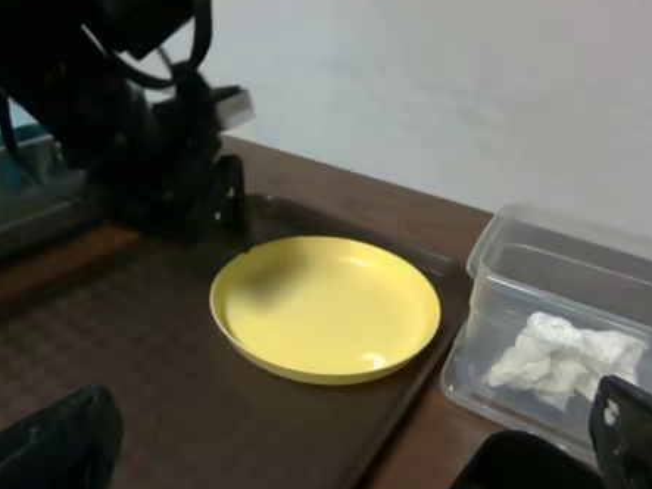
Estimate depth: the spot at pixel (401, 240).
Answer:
That's 49.2 cm.
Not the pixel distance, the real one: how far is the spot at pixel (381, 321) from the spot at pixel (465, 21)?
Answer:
Just about 36.6 cm.
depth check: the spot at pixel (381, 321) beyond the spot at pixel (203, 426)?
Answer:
yes
